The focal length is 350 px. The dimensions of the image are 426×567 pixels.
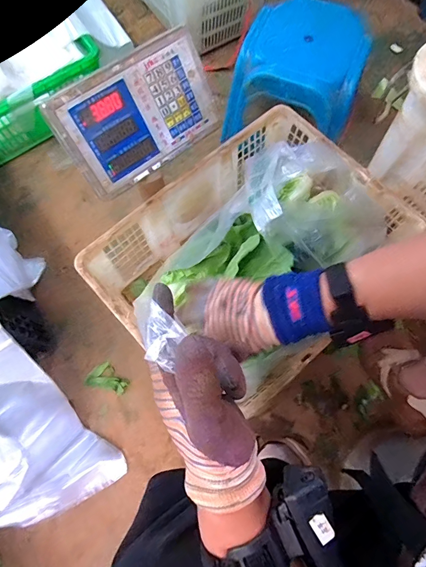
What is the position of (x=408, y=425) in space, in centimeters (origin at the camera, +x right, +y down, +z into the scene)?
(34.6, 25.1, 62.0)

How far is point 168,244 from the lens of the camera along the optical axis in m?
0.678

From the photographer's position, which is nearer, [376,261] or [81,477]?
[376,261]

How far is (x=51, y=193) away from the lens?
86.8 cm

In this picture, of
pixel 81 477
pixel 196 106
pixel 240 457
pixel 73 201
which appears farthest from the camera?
pixel 73 201

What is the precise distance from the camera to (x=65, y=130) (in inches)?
18.31

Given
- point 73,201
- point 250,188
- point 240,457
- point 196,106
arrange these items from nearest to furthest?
point 240,457
point 250,188
point 196,106
point 73,201

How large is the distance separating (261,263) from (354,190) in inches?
5.92

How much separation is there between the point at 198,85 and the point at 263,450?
611mm

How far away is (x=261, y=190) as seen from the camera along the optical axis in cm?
41.2

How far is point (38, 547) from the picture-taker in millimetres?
645

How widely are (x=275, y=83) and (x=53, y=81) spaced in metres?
0.511

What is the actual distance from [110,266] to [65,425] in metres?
0.302

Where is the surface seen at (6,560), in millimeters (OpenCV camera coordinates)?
(-374, 502, 638)

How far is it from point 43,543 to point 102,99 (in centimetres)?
76.4

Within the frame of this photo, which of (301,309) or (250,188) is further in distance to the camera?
(250,188)

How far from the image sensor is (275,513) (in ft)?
0.848

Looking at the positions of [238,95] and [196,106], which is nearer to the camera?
[196,106]

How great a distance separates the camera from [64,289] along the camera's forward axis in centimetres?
79.1

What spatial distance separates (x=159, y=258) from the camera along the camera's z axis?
69.9 cm

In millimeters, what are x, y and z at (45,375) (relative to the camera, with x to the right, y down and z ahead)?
(-298, 164, 626)

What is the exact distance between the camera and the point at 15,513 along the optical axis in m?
0.588

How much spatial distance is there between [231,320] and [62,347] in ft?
1.630
